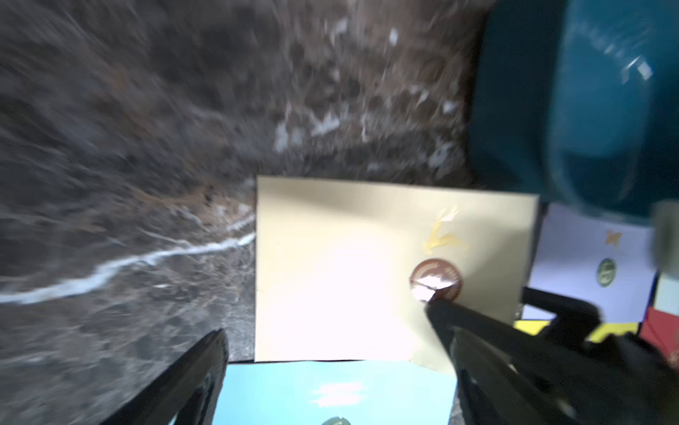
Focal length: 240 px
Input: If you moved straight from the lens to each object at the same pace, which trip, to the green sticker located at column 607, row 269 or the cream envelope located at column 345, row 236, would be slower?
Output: the green sticker
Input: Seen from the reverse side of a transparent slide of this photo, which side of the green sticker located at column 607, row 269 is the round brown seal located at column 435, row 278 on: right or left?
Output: right
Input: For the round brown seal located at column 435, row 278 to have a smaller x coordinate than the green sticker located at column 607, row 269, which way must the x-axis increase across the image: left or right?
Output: right
